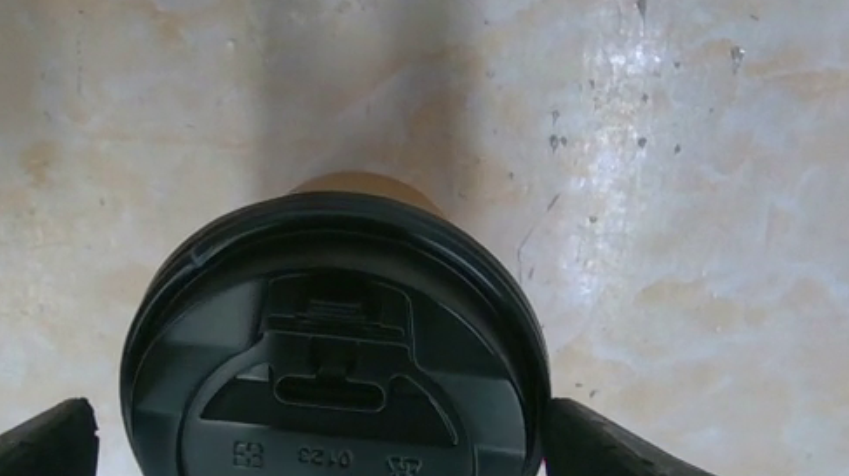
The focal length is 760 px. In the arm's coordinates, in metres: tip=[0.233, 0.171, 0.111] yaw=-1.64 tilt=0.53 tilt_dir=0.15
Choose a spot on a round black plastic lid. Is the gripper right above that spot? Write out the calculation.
Round black plastic lid: at (335, 368)
Going straight down, the gripper lands at: (318, 412)
Offset right in the picture: about 0.004 m
Offset up in the picture: about 0.013 m
Picture right, in the arm's axes = (cos(yaw), sin(yaw)) = (cos(-1.64), sin(-1.64)) = (-0.069, -0.998)
Picture up, in the arm's axes = (-sin(yaw), cos(yaw)) = (0.998, -0.069)
Move = offset right * picture right + offset up * picture up = 0.004 * (-0.069, -0.998) + 0.013 * (0.998, -0.069) = (0.013, -0.005) m
Target = tip + move = (0.233, 0.171) + (0.013, -0.005) = (0.246, 0.166) m
Distance to move = sqrt(0.013^2 + (-0.005)^2) = 0.014 m
Lined up (within 0.02 m)? 0.014 < 0.02, so yes
